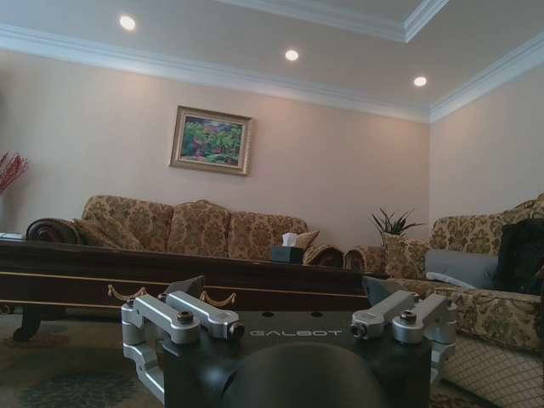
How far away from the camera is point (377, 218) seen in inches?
145.22

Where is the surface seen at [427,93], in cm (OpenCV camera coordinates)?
(179.1, -127.5, 370.0)

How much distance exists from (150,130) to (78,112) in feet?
2.250

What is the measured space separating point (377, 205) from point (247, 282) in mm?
2803

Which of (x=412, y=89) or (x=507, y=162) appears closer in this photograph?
(x=507, y=162)

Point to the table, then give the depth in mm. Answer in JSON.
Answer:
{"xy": [128, 275], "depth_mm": 1162}

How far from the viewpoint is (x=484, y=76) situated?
3.233 meters

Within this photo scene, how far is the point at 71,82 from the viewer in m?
3.227

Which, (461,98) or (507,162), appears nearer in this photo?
(507,162)

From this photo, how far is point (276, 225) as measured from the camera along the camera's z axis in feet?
10.237

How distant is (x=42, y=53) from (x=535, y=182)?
456.2 cm

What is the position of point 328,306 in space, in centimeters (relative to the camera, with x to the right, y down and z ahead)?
(23.8, 39.1, 129.7)

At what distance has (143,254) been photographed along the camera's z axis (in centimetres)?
115.1

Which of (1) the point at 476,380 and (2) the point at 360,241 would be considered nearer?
(1) the point at 476,380

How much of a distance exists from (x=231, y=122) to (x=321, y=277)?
8.360ft

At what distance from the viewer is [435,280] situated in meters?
1.963

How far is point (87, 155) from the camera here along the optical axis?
10.388 ft

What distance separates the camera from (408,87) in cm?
361.1
